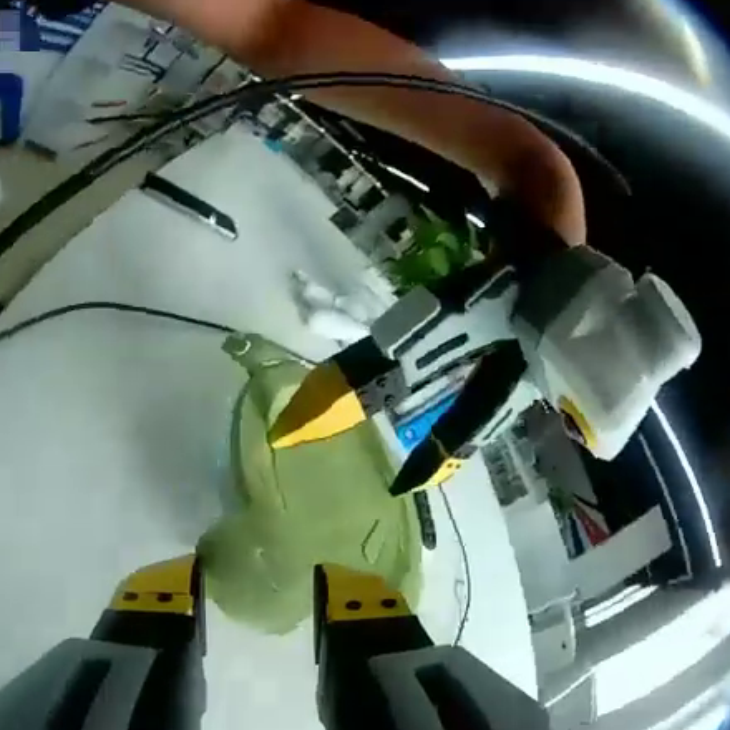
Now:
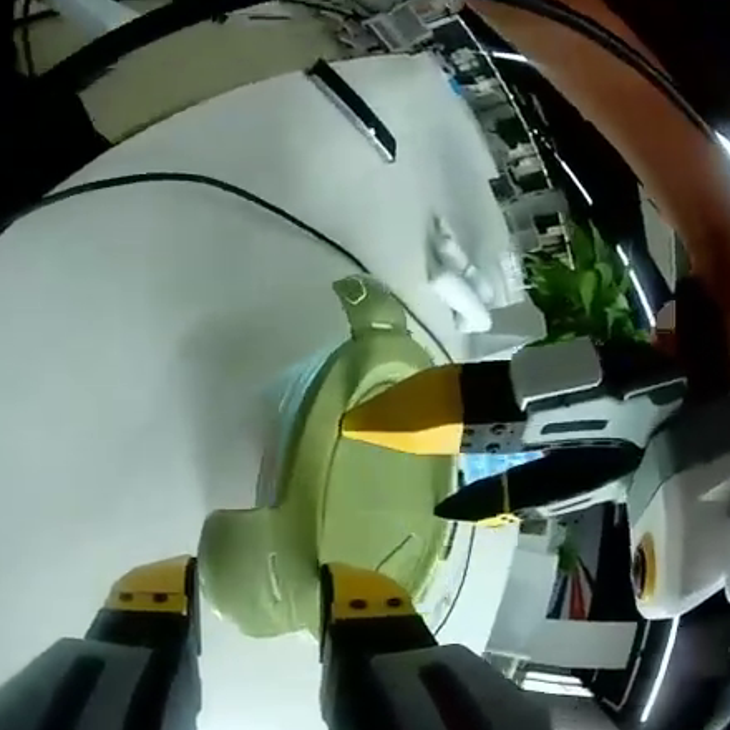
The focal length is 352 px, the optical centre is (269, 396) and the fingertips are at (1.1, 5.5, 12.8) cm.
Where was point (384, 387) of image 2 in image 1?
[288, 401]
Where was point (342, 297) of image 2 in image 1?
[232, 353]
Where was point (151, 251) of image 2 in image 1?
[67, 374]
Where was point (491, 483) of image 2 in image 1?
[424, 445]
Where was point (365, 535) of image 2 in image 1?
[340, 533]
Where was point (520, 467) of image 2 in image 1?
[439, 419]
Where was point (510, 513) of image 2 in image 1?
[451, 458]
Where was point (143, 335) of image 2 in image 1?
[87, 438]
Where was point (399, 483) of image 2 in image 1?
[347, 478]
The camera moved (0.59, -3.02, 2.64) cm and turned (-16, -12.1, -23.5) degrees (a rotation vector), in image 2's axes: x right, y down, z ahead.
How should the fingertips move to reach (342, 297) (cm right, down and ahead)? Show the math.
Same point in image 1: (232, 353)
Lens distortion: small
Corrected for the turn = (232, 353) rotated by (16, 12.1, 23.5) degrees = (348, 252)
Shift in y = 252 - 297 = -45 px
Pixels from centre = 252 - 396 = -144 px
Depth = (focal length * move down - pixels from centre * move ahead) / shift = (352 * (-3.02) - (-144) * 2.64) / (-45) = (-1063.04 - (-380.16)) / (-45) = -682.88 / (-45) = 15.2 cm
Right of the camera: about 3.3 cm
Down from the camera: about -4.4 cm
From the fingertips = (right, down, depth) - fingertips = (3.3, -4.4, 15.2) - (1.1, 5.5, 12.8) = (2.2, -9.9, 2.4) cm
Is that point where the fingertips would close? no
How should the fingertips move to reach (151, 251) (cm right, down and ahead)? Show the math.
Same point in image 1: (67, 374)
Lens distortion: too large to triangulate
Depth by eye: about 16.2 cm
Right of the camera: about -6.0 cm
Down from the camera: about -7.4 cm
From the fingertips = (right, down, depth) - fingertips = (-6.0, -7.4, 16.2) - (1.1, 5.5, 12.8) = (-7.1, -12.9, 3.4) cm
Is that point where the fingertips would close? no
